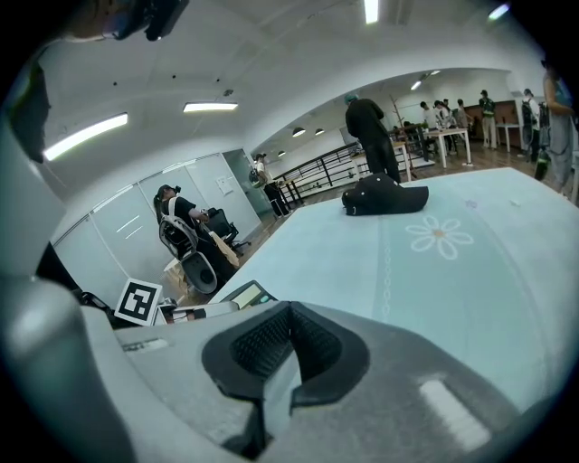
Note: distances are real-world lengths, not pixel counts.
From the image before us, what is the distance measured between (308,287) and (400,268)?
19.3 centimetres

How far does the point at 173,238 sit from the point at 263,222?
3.035 m

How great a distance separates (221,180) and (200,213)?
246.4 cm

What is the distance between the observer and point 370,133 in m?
1.579

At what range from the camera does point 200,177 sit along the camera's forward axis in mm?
2824

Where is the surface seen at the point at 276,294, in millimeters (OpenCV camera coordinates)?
(-36, 151, 318)

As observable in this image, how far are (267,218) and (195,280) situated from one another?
315.6cm

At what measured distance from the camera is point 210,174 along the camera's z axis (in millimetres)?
3035

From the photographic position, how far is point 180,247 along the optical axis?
3.991ft

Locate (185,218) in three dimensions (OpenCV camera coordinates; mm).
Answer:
(-1104, -155, 1229)

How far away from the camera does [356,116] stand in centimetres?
150.3

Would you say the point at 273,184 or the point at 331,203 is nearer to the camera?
the point at 331,203

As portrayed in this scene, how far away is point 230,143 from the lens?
349.9 centimetres

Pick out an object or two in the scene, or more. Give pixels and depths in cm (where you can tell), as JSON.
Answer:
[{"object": "black bag", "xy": [385, 196], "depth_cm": 35.0}, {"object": "calculator", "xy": [249, 295]}, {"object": "printed daisy", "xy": [439, 237]}]

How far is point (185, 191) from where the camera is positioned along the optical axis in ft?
8.311

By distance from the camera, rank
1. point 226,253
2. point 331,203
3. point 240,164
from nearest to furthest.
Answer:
point 331,203, point 226,253, point 240,164

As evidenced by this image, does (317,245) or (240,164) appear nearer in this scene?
(317,245)

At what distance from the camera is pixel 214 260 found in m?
1.441
